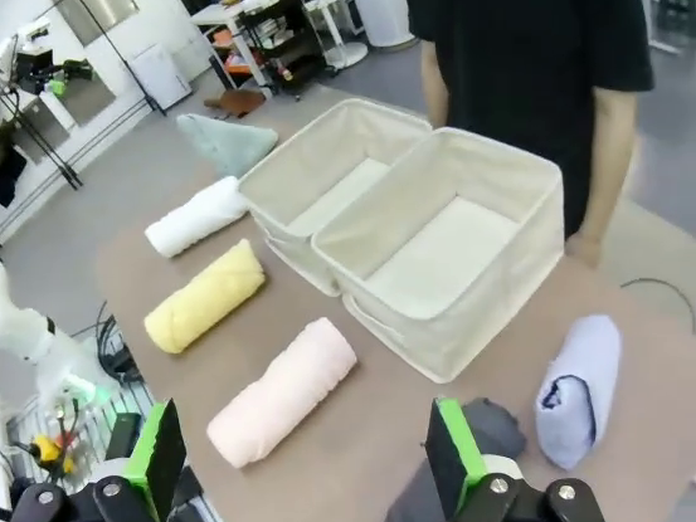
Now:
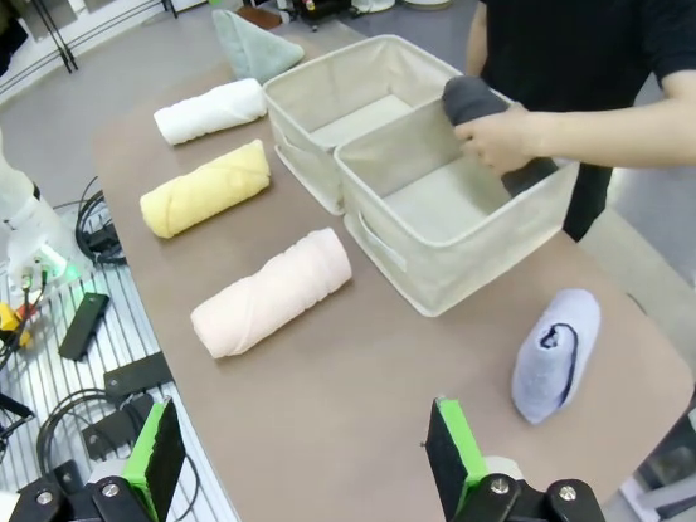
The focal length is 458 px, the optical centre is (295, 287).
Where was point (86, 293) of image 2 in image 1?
[118, 414]
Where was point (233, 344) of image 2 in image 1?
[252, 450]
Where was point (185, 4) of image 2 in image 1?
[171, 100]
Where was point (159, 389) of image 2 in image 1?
[200, 498]
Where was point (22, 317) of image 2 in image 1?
[61, 445]
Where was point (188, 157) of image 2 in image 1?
[186, 266]
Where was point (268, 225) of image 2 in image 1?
[271, 322]
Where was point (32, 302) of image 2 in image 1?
[68, 430]
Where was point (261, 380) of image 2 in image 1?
[287, 480]
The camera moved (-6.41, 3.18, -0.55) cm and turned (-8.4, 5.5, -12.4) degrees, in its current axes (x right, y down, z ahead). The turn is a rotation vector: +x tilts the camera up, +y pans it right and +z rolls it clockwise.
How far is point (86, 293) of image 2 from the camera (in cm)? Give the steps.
In image 1: (118, 414)
Lens distortion: too large to triangulate
Estimated depth ≈ 89.8 cm
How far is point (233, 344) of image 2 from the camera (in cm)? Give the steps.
In image 1: (252, 450)
Lens distortion: too large to triangulate
Estimated depth ≈ 56.6 cm
